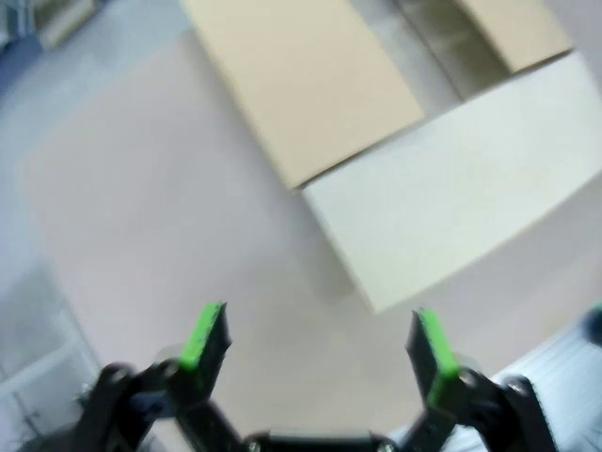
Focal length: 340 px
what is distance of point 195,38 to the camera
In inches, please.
14.8 inches
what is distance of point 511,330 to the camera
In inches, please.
14.9 inches
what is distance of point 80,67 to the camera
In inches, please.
18.7 inches
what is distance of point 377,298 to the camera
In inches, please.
10.8 inches
